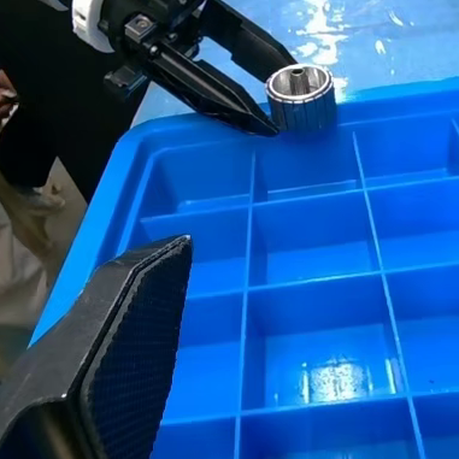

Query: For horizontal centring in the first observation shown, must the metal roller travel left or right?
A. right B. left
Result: B
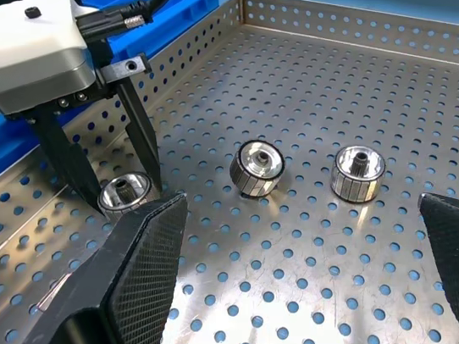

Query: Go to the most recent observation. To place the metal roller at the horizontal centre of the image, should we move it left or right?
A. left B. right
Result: A
